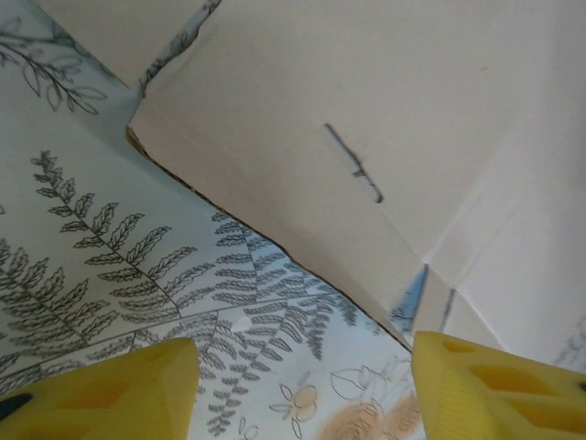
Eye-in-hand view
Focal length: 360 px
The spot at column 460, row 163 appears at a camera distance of 16 cm.
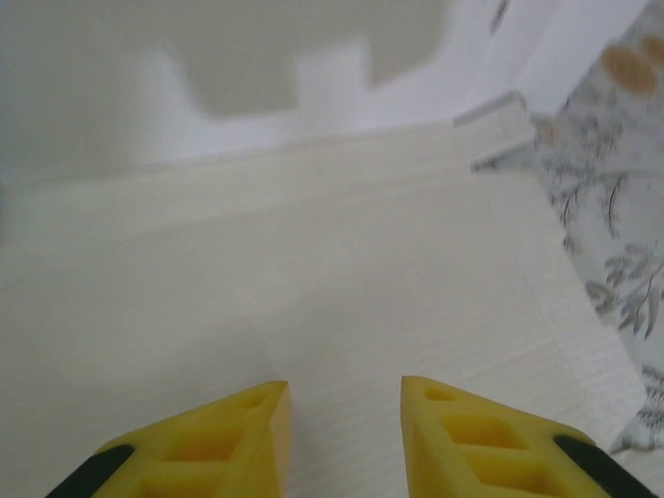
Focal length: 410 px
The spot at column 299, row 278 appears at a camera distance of 15 cm.
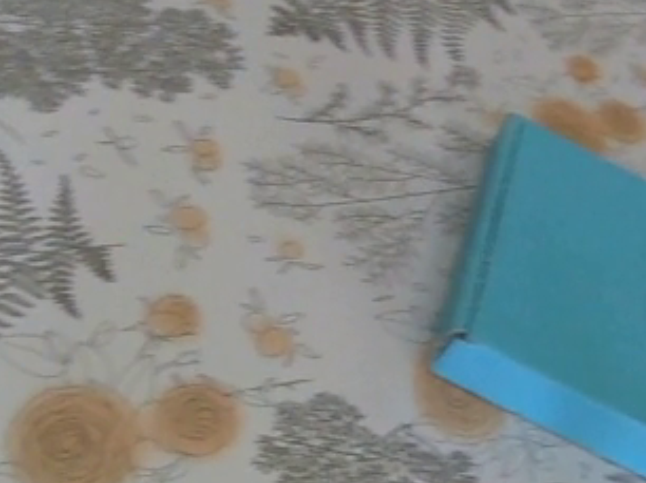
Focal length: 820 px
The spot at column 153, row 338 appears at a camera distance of 30 cm.
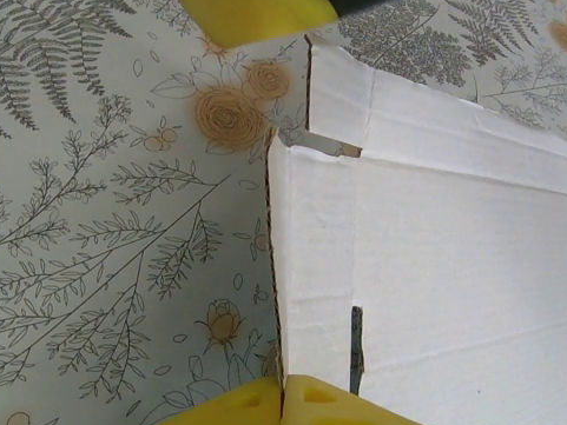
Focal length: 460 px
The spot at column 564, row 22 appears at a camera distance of 46 cm.
